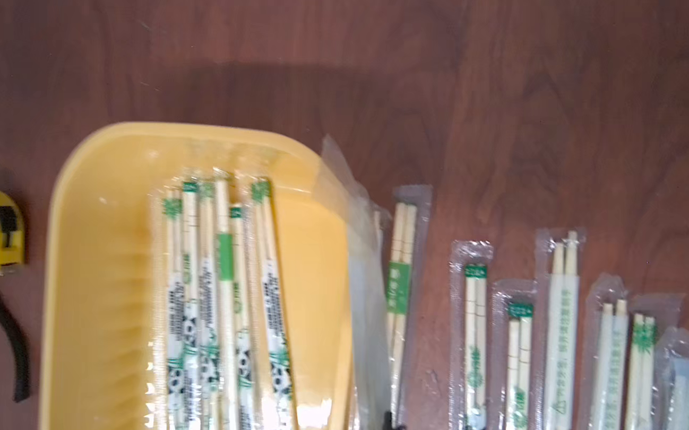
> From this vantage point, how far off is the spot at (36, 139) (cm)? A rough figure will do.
27 cm.
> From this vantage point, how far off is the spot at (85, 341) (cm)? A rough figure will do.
20 cm.
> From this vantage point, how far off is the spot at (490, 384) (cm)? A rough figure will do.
19 cm.
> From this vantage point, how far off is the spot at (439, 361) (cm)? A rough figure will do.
19 cm.
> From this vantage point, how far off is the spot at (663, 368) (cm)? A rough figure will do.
17 cm.
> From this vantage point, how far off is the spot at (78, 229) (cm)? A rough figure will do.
20 cm.
